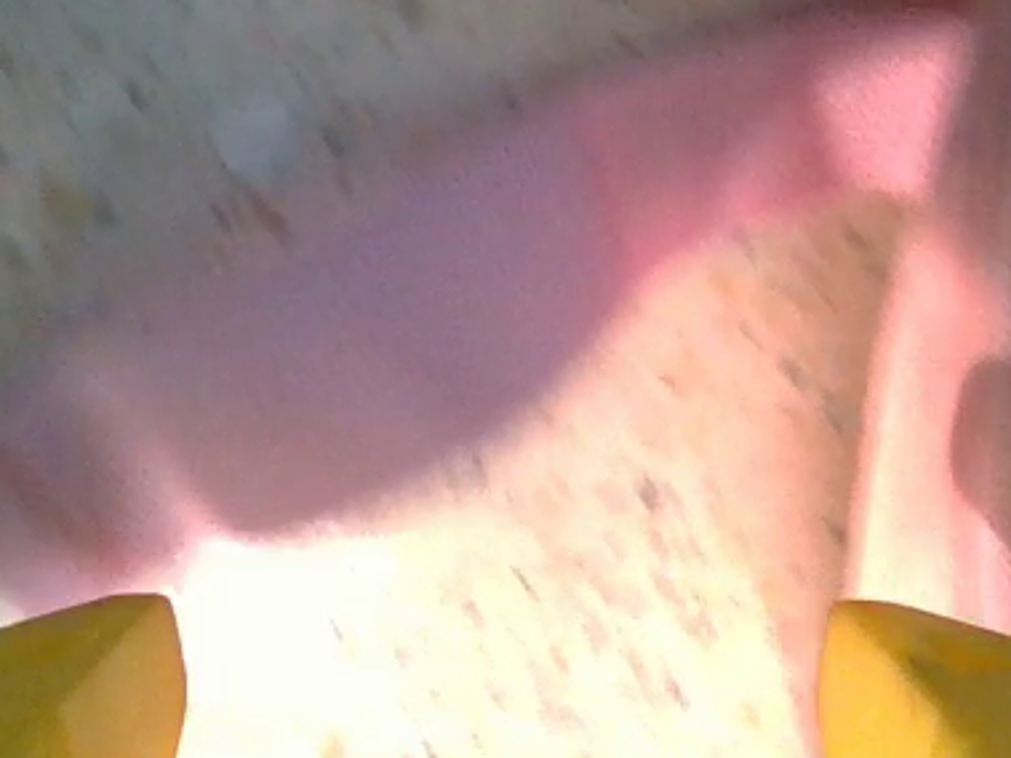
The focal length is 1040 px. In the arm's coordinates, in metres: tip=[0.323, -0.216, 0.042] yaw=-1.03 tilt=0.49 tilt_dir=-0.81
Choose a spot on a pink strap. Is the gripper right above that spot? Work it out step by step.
Pink strap: pixel (430, 302)
Spot straight below the gripper: (372, 484)
Error right in the picture ≈ 0.007 m
Error up in the picture ≈ 0.021 m
Picture right, in the arm's axes = (cos(yaw), sin(yaw)) = (cos(-1.03), sin(-1.03)) = (0.515, -0.857)
Picture up, in the arm's axes = (-sin(yaw), cos(yaw)) = (0.857, 0.515)
Move = error right * picture right + error up * picture up = 0.007 * (0.515, -0.857) + 0.021 * (0.857, 0.515) = (0.022, 0.005) m
Goal = tip + move = (0.323, -0.216) + (0.022, 0.005) = (0.345, -0.211) m
Distance to move = sqrt(0.022^2 + 0.005^2) = 0.023 m
Lined up (within 0.02 m)? 0.023 >= 0.02, so no
